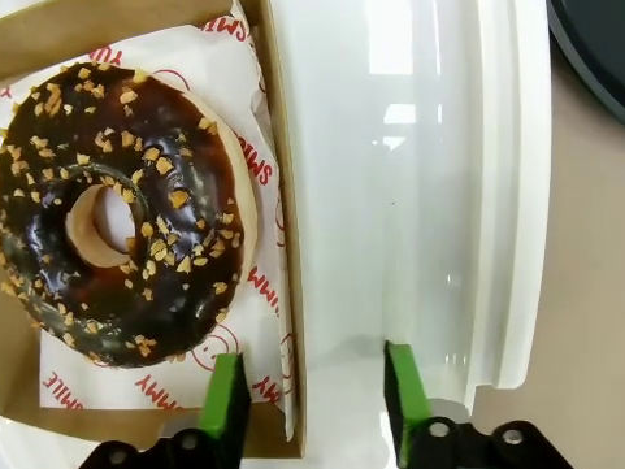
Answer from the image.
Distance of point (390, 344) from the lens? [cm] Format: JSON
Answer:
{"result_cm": 14.6}
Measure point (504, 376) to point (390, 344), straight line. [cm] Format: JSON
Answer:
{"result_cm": 3.8}
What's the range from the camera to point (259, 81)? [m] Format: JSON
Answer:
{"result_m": 0.131}
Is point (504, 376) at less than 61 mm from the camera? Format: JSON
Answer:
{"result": false}
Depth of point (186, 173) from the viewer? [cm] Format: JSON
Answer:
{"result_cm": 11.5}
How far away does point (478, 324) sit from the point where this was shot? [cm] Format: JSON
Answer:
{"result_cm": 13.4}
